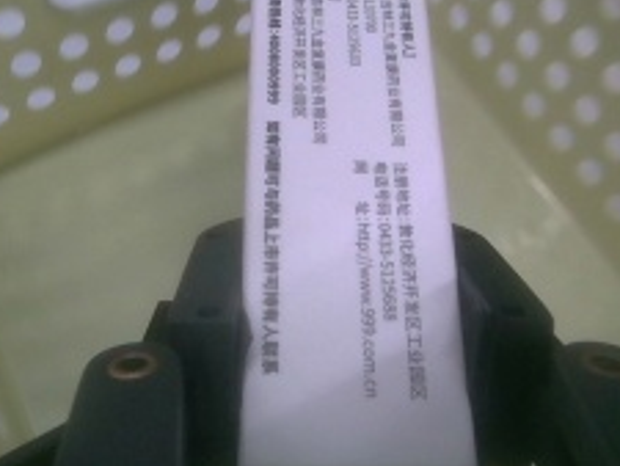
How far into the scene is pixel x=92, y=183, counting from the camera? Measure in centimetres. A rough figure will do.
20 centimetres from the camera.
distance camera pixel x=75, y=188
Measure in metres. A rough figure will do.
It's roughly 0.20 metres from the lens.
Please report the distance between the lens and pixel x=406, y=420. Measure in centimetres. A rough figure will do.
Around 7 centimetres.
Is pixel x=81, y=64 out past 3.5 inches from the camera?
yes
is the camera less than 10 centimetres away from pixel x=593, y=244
no
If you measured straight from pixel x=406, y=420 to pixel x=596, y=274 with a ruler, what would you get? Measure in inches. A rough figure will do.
Roughly 6 inches in a straight line.
